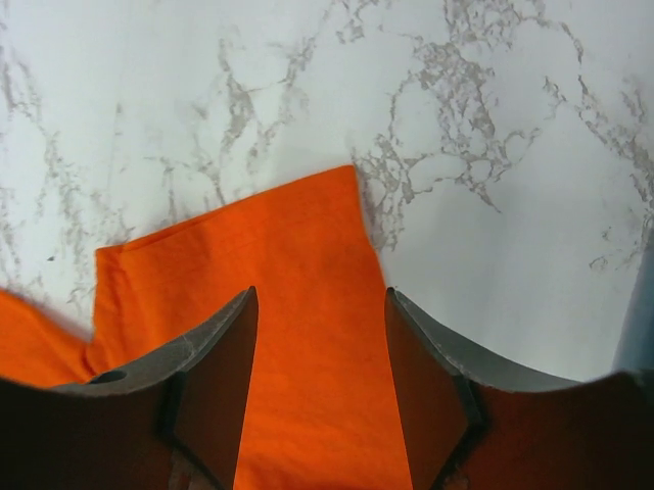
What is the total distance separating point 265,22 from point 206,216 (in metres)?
0.097

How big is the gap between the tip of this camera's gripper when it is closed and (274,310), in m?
0.051

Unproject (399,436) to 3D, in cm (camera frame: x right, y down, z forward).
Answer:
(3.4, 8.8, 18.2)

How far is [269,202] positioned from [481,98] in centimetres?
10.4

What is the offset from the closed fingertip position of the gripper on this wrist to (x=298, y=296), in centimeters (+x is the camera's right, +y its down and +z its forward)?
(-1.1, 0.3, 4.1)

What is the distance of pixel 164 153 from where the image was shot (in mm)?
207

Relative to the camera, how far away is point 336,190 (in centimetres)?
18.2

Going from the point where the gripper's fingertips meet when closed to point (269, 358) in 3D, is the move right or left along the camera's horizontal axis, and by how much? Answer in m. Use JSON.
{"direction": "left", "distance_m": 0.025}

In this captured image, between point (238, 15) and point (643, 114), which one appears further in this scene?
point (238, 15)

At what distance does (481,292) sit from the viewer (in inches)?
6.72

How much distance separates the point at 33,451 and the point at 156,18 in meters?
0.220

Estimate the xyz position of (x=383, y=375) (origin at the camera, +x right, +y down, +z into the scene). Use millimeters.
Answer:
(27, 59, 183)

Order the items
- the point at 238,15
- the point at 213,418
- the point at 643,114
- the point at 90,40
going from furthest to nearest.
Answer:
1. the point at 90,40
2. the point at 238,15
3. the point at 643,114
4. the point at 213,418

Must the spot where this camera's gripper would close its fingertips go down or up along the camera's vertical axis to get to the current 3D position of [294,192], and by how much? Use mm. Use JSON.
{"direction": "up", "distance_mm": 46}

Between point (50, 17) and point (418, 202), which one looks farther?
point (50, 17)

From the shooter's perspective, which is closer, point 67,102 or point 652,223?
point 652,223

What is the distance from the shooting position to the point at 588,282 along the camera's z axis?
0.160 meters

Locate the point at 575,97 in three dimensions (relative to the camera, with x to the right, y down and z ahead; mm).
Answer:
(100, -59, 157)

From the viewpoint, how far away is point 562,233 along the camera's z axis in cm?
16.1

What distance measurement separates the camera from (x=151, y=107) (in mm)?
207

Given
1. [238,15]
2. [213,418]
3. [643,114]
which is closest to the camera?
[213,418]

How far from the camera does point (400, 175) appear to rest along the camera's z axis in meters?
0.176

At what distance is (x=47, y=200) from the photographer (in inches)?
9.00

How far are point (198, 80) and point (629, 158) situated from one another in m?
0.194

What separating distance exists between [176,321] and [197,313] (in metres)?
0.013

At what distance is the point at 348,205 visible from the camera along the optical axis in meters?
0.181

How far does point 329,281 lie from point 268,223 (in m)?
0.040
